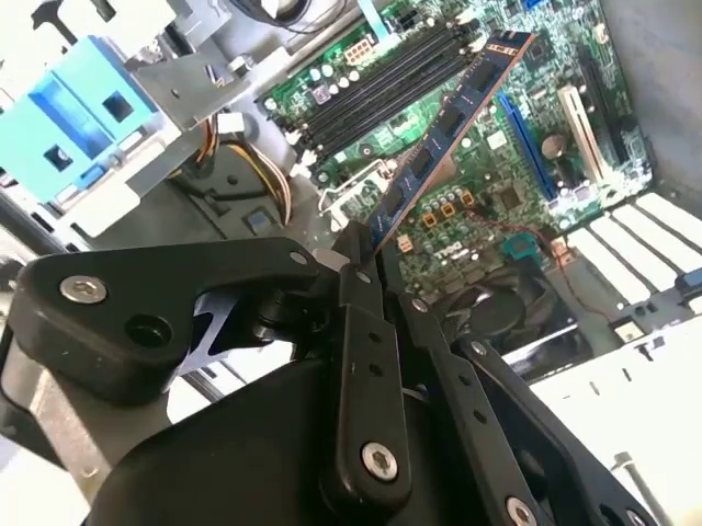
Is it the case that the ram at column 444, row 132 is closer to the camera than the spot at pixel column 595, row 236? Yep.
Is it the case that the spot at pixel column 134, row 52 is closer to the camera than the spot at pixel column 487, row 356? Nope.
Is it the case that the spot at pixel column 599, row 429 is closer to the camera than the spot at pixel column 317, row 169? Nope.
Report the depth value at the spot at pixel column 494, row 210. 38.9 centimetres.
